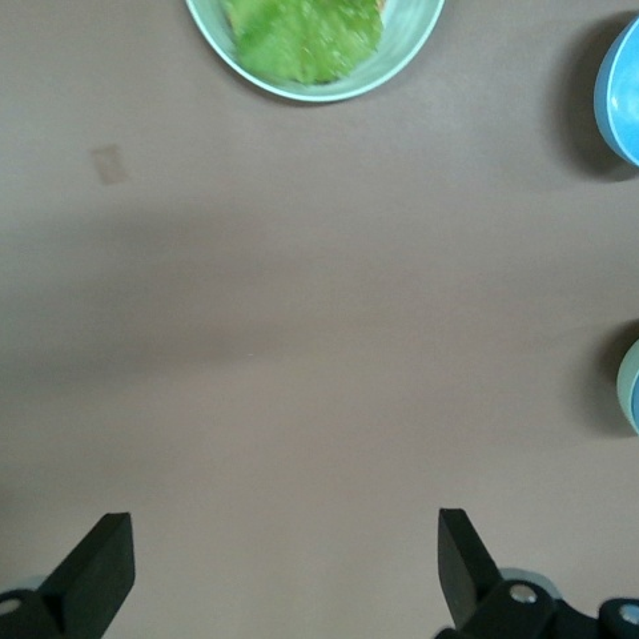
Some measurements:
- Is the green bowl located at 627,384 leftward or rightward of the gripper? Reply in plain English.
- Aligning the TCP with the green bowl located at 627,384 requires a shift to the right.
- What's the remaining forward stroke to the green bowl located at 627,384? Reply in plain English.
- The axial distance from the jaws to the green bowl located at 627,384 is 318 mm.
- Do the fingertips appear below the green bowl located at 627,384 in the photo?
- Yes.
